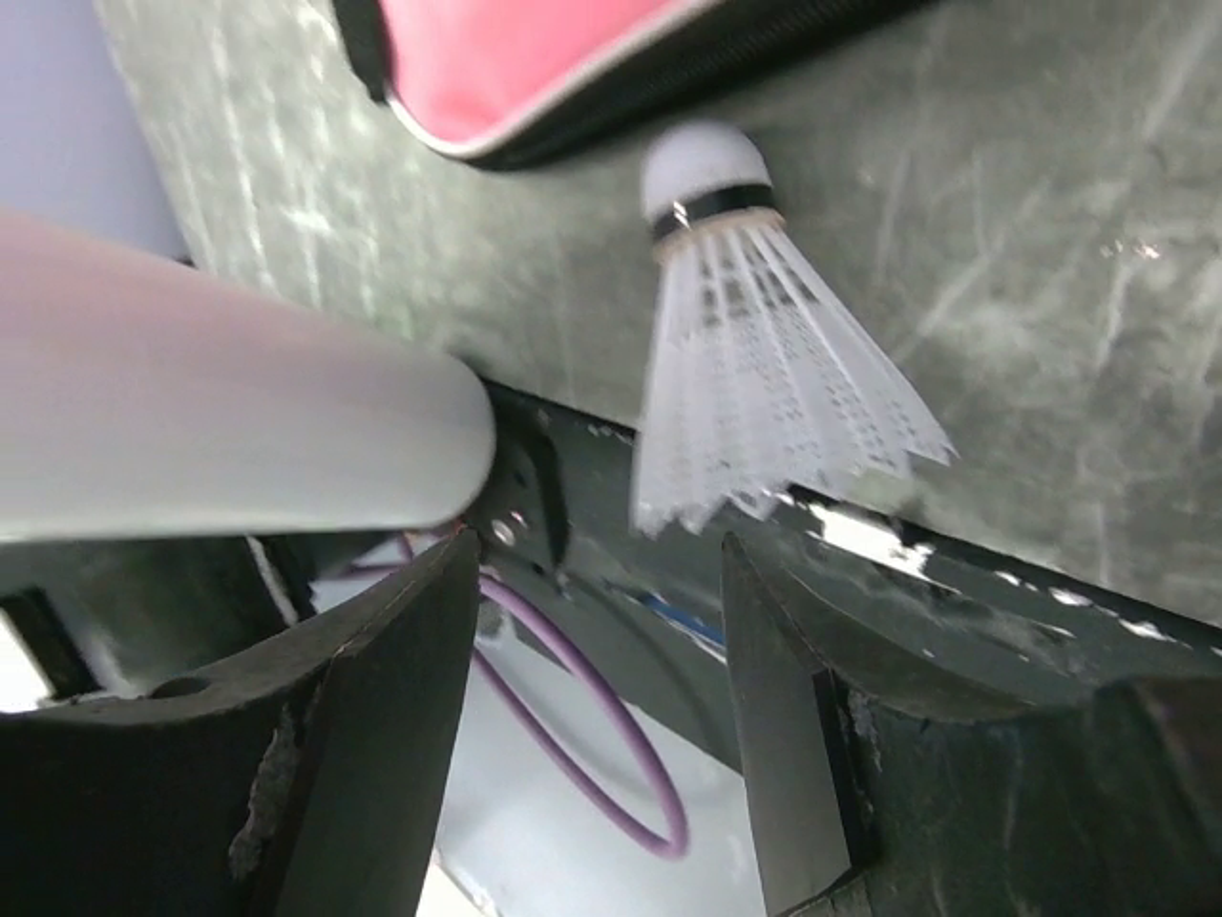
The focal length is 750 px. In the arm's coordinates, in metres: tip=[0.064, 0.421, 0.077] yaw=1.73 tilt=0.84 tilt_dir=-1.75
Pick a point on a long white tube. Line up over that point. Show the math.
Long white tube: pixel (176, 402)
Going straight down, the gripper lands at: (783, 431)
Gap right in the image ≈ -0.086 m
Gap up in the image ≈ 0.016 m
Image right, in the arm's axes = (cos(yaw), sin(yaw)) = (cos(1.73), sin(1.73)) = (-0.159, 0.987)
Image up, in the arm's axes = (-sin(yaw), cos(yaw)) = (-0.987, -0.159)
Move = gap right * image right + gap up * image up = -0.086 * (-0.159, 0.987) + 0.016 * (-0.987, -0.159) = (-0.002, -0.087) m
Target = tip + move = (0.064, 0.421) + (-0.002, -0.087) = (0.062, 0.334) m
Length of the move = sqrt((-0.002)^2 + (-0.087)^2) = 0.087 m
Lined up before the move (within 0.02 m)? 0.087 >= 0.02, so no
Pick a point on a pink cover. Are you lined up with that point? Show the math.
Pink cover: pixel (482, 67)
Going straight down, the gripper lands at: (783, 431)
Gap right in the image ≈ -0.078 m
Gap up in the image ≈ 0.074 m
Image right, in the arm's axes = (cos(yaw), sin(yaw)) = (cos(1.73), sin(1.73)) = (-0.159, 0.987)
Image up, in the arm's axes = (-sin(yaw), cos(yaw)) = (-0.987, -0.159)
Move = gap right * image right + gap up * image up = -0.078 * (-0.159, 0.987) + 0.074 * (-0.987, -0.159) = (-0.061, -0.089) m
Target = tip + move = (0.064, 0.421) + (-0.061, -0.089) = (0.003, 0.332) m
Length of the move = sqrt((-0.061)^2 + (-0.089)^2) = 0.108 m
Lined up (within 0.02 m)? 0.108 >= 0.02, so no
